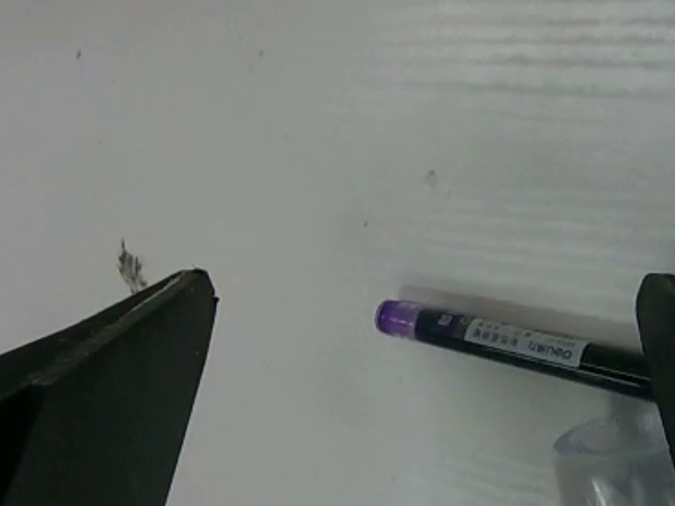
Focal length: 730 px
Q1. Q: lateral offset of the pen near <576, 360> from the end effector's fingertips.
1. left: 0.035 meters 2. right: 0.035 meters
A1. 2

